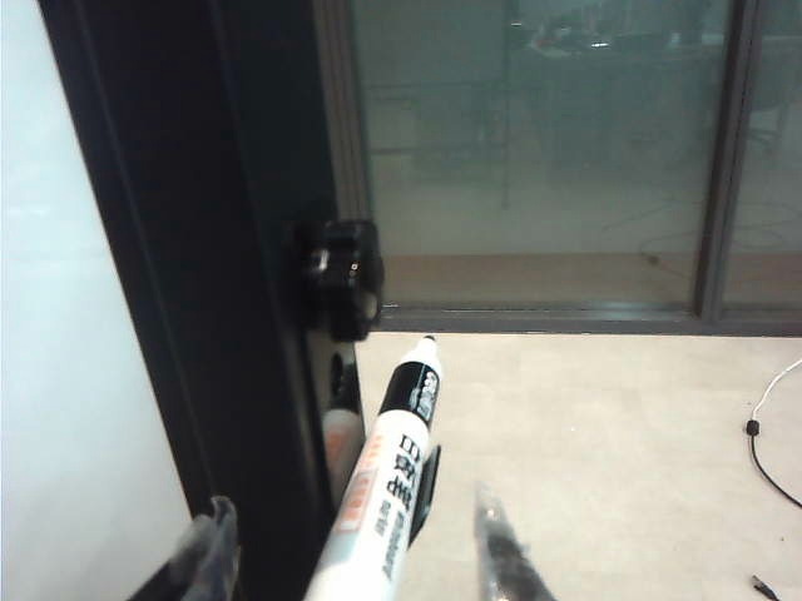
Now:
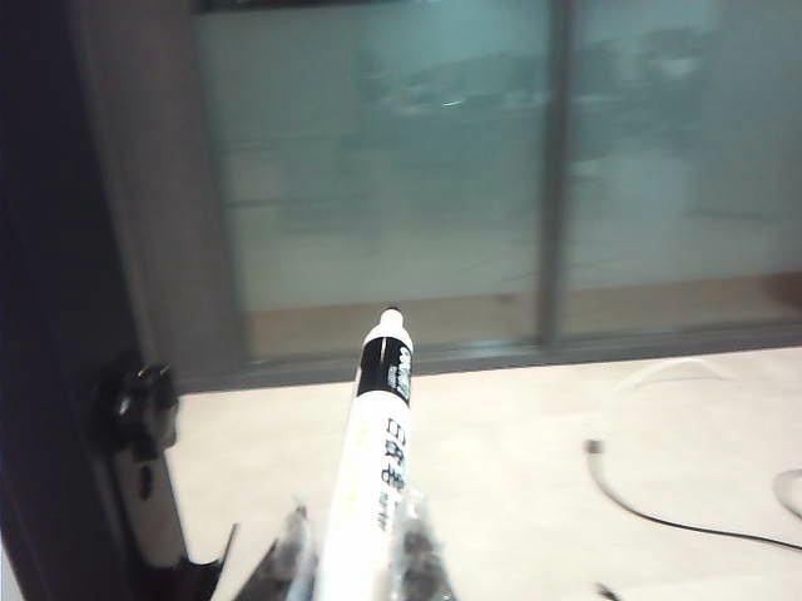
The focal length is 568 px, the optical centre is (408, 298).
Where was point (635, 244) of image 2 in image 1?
out of view
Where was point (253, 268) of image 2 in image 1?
[388, 218]
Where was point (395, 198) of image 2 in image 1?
[537, 146]
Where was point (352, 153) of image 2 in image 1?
[495, 97]
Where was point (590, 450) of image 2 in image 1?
[748, 430]
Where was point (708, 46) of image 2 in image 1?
out of view
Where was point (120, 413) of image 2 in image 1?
[319, 272]
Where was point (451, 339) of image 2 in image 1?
[589, 301]
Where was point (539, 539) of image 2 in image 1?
[681, 518]
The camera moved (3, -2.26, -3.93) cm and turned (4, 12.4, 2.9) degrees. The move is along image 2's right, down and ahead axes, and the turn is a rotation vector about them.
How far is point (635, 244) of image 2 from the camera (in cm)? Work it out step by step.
In image 1: out of view, so can't triangulate
Estimated depth: about 184.8 cm
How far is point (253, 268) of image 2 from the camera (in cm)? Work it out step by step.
In image 1: (388, 218)
Lens distortion: small
Without the rotation = (388, 218) rotated by (-4, -12.4, -2.9) degrees = (259, 261)
Shift in y = 261 - 268 = -7 px, too small to triangulate
Estimated depth: about 177.7 cm
